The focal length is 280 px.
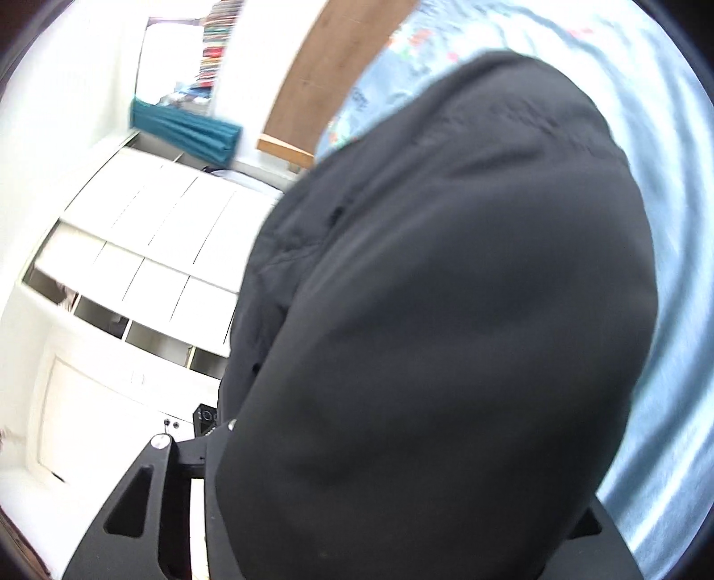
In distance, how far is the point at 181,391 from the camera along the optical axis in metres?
1.434

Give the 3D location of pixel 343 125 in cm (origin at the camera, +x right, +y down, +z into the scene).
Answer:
(-4.3, -79.9, 107.8)

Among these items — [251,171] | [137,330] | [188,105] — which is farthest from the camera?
[251,171]

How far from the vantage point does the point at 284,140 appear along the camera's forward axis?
146.7 cm

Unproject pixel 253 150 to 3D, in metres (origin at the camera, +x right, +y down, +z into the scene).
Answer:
(-0.678, -1.014, 1.585)

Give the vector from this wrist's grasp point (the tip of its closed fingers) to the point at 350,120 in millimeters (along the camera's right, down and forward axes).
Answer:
(-13, -821, 893)

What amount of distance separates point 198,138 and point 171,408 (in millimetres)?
1737

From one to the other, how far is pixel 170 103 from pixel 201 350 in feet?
5.482

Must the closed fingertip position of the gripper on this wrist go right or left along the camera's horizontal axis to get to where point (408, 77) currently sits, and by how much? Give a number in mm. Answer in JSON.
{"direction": "right", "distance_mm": 173}

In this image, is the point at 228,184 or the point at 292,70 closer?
the point at 292,70

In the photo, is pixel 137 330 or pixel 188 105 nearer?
pixel 137 330

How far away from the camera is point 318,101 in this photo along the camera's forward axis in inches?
47.94

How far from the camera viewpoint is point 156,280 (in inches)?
43.98

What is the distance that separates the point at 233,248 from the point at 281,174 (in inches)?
28.54

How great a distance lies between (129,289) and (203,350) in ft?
1.651

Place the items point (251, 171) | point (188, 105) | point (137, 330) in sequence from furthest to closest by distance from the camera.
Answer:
point (251, 171) > point (188, 105) > point (137, 330)

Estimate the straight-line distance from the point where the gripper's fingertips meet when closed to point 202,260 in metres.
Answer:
1.406

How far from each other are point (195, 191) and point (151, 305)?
2.562ft

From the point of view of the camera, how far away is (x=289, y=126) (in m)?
1.378

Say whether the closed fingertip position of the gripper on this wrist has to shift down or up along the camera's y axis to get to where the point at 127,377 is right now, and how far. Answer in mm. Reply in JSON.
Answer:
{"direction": "down", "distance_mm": 462}

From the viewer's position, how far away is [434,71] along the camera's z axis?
47.9cm

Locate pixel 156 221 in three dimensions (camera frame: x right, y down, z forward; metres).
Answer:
(-1.096, -0.438, 1.206)

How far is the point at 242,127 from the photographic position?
1426 mm

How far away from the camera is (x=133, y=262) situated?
42.57 inches

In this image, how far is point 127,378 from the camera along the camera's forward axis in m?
1.267

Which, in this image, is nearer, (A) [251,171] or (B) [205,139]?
(B) [205,139]

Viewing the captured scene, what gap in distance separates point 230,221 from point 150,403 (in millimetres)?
1257
